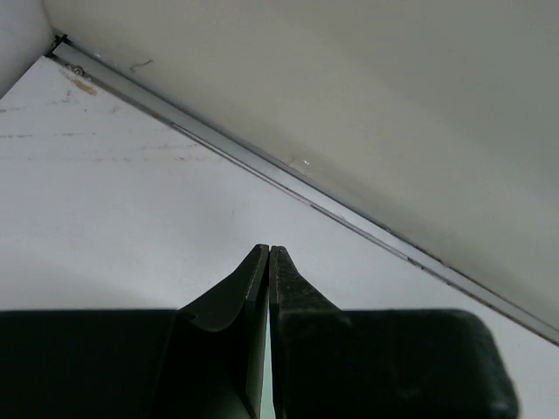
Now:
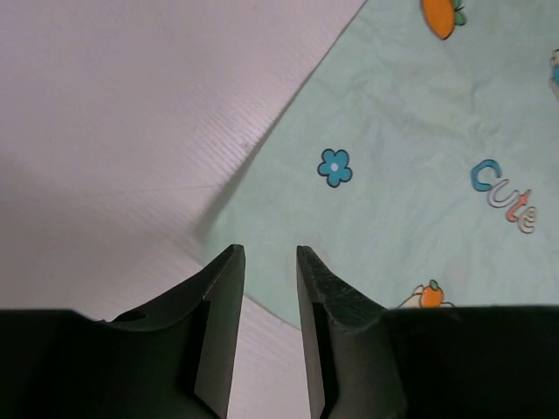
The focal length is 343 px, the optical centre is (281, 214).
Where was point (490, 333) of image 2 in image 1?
on the gripper
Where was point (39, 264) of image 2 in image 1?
out of view
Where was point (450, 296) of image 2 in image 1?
out of view
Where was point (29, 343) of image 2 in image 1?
on the gripper
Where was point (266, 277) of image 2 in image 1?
out of view
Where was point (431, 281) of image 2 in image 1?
out of view
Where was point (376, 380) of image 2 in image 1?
on the gripper
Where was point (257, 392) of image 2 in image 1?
out of view
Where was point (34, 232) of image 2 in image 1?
out of view
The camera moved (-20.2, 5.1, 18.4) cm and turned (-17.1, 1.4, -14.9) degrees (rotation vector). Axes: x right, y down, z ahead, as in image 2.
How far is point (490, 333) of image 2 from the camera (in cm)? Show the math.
Same point in image 1: it moves with the camera, so can't triangulate
Estimated depth: about 3.2 cm
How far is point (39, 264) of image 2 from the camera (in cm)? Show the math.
Same point in image 1: out of view, so can't triangulate
Estimated depth: about 16.1 cm
